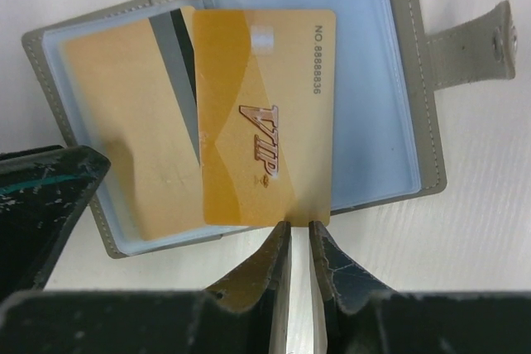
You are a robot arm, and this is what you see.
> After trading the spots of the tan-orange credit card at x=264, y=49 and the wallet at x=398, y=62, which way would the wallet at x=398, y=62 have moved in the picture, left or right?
left
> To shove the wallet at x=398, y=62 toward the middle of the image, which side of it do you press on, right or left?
right
